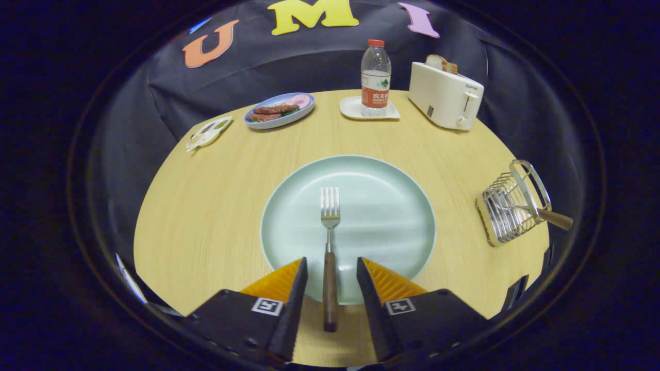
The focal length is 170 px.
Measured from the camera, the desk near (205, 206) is 23.7 centimetres away.
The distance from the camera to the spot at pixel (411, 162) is 26.3 centimetres.
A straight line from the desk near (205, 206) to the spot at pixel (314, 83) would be 64.8 centimetres long.
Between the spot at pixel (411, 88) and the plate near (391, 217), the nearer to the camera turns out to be the plate near (391, 217).
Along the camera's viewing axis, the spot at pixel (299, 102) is 42.7 centimetres out.
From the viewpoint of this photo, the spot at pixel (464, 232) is 17.2 centimetres away.
